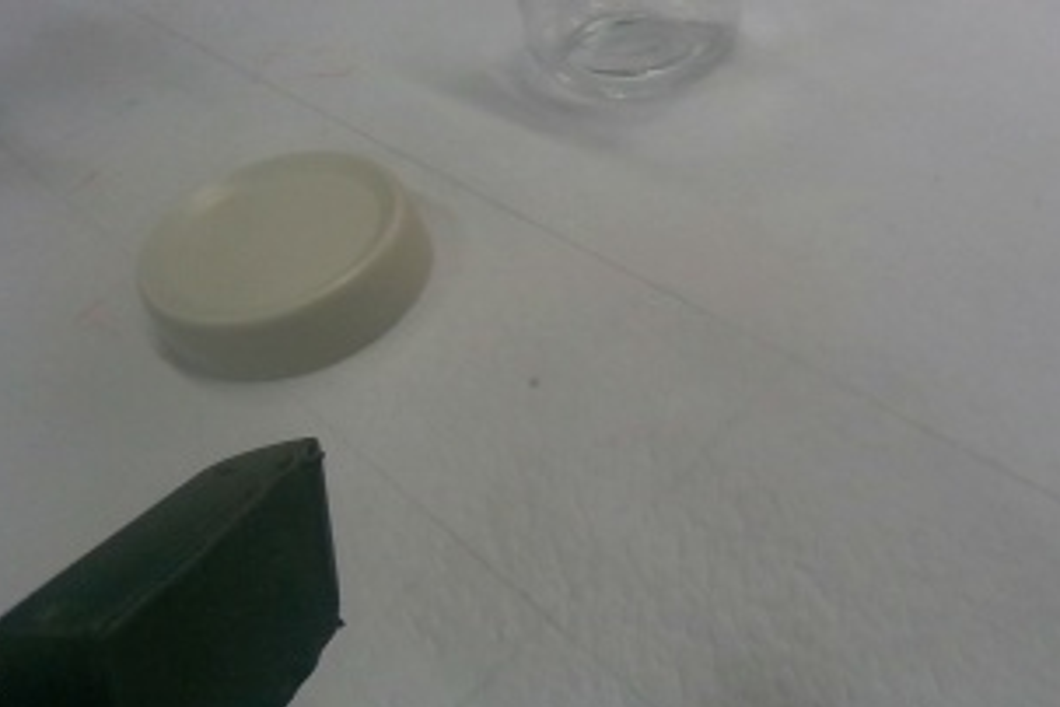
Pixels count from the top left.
What would you say the width of the lid is? [inches]
=> Around 3.1 inches across.
How far into the scene is the lid, counting from the camera? [inches]
=> 8.6 inches from the camera.
